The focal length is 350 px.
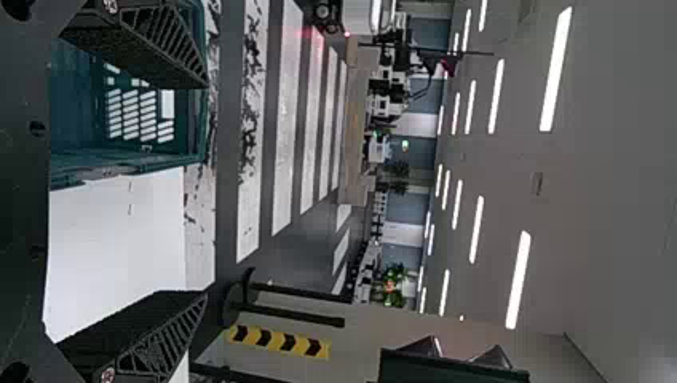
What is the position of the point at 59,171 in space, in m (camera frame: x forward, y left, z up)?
(0.281, 0.228, 0.015)

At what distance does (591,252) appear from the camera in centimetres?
269.4

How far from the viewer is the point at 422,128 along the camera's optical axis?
46.552ft

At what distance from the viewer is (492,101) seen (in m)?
6.234

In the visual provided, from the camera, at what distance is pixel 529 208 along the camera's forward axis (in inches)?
158.87

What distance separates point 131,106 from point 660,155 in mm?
2778

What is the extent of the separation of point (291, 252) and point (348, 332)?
1586mm

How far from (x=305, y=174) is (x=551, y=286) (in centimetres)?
289.7

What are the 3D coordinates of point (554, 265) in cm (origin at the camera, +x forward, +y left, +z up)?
(324.1, -203.8, -71.7)

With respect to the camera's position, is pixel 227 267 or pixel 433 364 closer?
pixel 433 364

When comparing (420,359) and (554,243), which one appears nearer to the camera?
(420,359)

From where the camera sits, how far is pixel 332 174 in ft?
19.978

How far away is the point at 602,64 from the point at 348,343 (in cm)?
304.2

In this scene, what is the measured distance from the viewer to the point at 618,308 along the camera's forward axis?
2306 millimetres

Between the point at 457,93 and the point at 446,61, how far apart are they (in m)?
4.761

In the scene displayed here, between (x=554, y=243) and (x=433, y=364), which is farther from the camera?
(x=554, y=243)

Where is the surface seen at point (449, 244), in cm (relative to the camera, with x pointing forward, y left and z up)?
(871.5, -279.0, -139.1)

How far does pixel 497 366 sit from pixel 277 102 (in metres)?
2.589

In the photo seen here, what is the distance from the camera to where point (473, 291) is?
5995mm

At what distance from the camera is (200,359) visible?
230.0cm

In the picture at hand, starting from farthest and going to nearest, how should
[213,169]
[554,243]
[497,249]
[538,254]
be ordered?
[497,249] > [538,254] > [554,243] > [213,169]

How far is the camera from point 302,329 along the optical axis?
269.5 centimetres

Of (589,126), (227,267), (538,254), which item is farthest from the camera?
(538,254)
